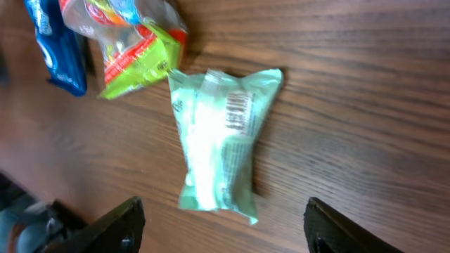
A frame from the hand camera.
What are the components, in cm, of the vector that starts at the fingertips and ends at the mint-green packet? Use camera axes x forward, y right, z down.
[5.7, -0.1, -5.0]
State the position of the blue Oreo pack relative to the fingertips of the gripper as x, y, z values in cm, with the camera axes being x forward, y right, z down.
[14.1, -17.1, -12.3]
